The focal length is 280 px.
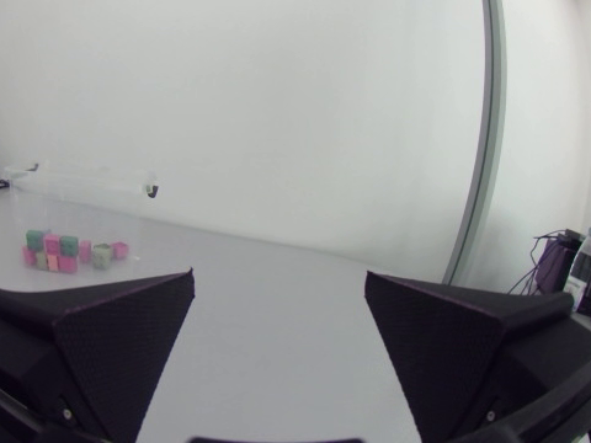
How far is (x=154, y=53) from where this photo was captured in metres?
0.639

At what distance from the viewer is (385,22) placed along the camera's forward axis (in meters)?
0.683

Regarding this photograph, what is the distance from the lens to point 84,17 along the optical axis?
0.553 metres

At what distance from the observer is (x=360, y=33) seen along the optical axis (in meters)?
0.688

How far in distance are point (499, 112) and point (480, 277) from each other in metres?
0.712

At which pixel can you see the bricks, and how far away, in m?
(72, 250), 0.355 m

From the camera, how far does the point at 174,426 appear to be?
0.195 metres

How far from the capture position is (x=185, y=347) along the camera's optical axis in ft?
1.030

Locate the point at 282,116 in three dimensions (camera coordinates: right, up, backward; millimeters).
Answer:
(-34, 289, -733)

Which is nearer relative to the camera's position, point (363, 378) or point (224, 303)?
point (363, 378)

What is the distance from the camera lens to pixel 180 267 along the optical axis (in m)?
0.528

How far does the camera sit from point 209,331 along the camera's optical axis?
362 millimetres

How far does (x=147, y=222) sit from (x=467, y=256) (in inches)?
34.89

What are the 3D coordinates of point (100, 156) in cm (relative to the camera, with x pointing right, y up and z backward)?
(-60.2, 19.4, -69.7)

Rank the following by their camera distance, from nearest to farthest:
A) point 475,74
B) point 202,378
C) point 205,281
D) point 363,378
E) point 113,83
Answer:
point 202,378 < point 363,378 < point 205,281 < point 113,83 < point 475,74

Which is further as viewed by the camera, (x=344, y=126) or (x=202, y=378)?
(x=344, y=126)

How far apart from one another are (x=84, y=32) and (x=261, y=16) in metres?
0.619

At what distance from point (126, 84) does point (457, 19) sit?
1149 mm
